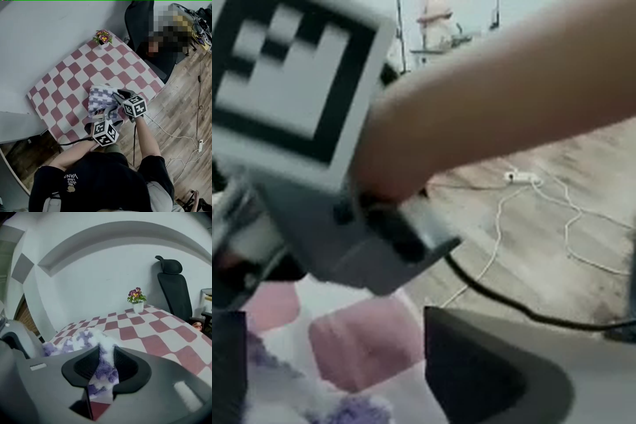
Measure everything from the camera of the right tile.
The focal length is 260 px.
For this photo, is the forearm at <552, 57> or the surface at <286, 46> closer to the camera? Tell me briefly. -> Should be the surface at <286, 46>.
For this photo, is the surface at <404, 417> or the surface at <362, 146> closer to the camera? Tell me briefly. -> Should be the surface at <362, 146>.
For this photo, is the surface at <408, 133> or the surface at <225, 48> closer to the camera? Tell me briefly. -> Should be the surface at <225, 48>.
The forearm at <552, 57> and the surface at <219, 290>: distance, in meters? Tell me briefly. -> Somewhere around 0.20 m.
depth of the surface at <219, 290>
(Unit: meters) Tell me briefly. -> Looks like 0.10 m.
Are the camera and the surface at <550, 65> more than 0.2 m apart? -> no
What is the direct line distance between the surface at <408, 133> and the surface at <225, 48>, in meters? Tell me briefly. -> Straight line: 0.09 m.
